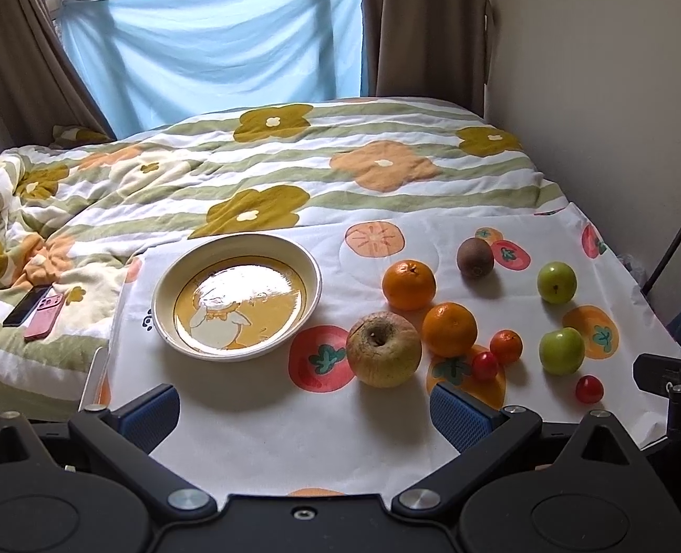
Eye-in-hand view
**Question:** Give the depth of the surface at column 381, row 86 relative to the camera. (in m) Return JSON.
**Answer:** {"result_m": 1.53}

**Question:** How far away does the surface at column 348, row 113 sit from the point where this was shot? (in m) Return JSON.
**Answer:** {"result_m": 1.28}

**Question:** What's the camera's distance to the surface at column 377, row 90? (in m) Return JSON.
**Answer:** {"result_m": 1.55}

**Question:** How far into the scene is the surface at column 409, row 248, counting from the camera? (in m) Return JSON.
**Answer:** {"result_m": 0.53}

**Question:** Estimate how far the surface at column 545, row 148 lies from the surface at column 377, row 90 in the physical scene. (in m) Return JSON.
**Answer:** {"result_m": 0.74}

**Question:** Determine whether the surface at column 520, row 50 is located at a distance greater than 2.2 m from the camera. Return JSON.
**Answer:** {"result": false}

